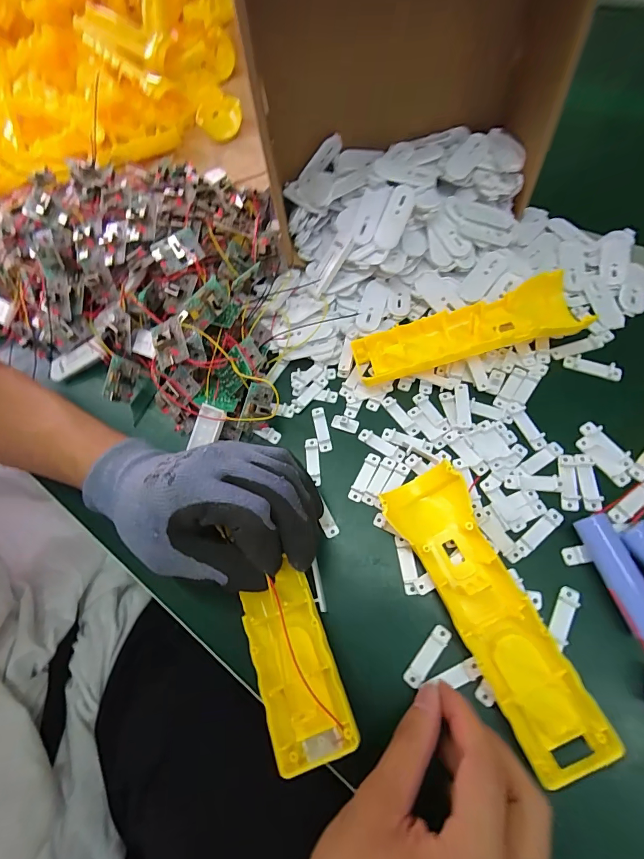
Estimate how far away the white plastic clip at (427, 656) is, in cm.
22.6
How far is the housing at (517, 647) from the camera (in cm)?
21.9
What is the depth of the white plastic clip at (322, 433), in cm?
29.4
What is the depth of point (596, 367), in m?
0.272
